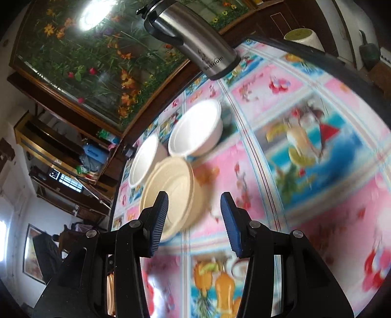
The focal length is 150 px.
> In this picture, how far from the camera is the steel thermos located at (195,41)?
300 mm.
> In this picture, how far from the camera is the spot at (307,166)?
133 mm.
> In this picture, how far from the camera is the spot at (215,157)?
255 mm.
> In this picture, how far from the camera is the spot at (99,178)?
1771 mm.
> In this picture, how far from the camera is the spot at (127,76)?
1077 mm.
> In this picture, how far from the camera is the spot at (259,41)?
327 mm.
